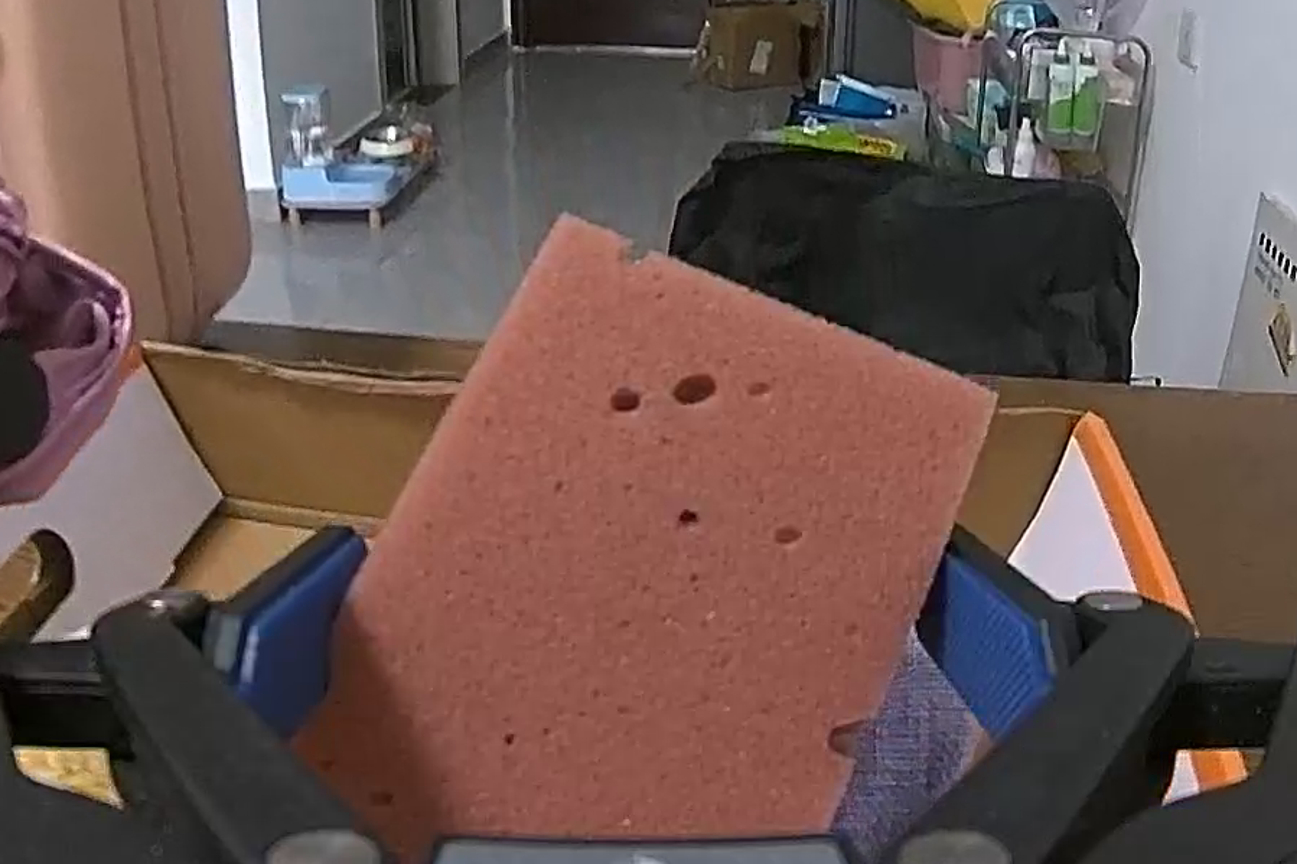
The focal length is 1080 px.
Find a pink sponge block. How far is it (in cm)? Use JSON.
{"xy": [644, 583], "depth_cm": 12.2}
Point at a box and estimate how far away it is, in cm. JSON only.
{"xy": [756, 42], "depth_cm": 401.6}
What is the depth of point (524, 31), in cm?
464.1
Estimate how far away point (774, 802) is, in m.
0.112
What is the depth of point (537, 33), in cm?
464.6
